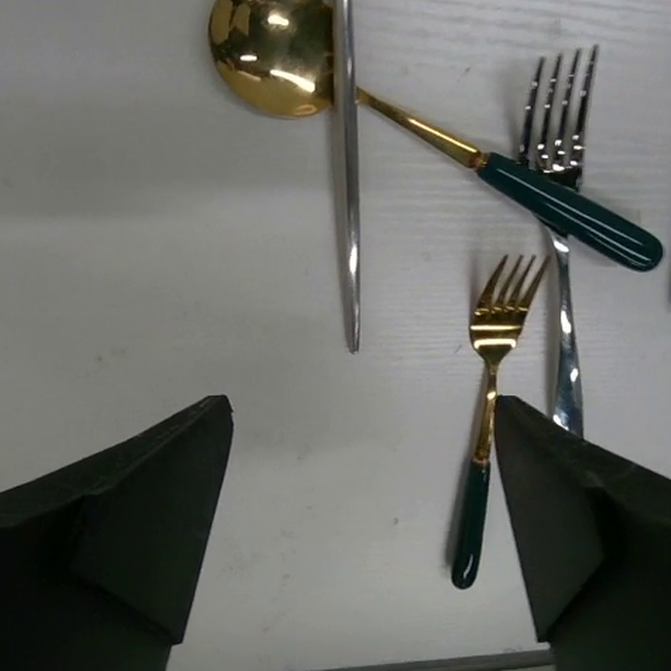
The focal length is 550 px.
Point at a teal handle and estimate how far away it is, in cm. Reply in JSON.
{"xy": [575, 215], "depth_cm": 20.9}
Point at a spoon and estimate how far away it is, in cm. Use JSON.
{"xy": [270, 45], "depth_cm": 17.6}
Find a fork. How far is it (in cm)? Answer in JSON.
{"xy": [499, 314], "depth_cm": 23.5}
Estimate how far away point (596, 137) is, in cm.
21.0
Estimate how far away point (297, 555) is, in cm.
28.3
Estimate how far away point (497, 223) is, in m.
0.220
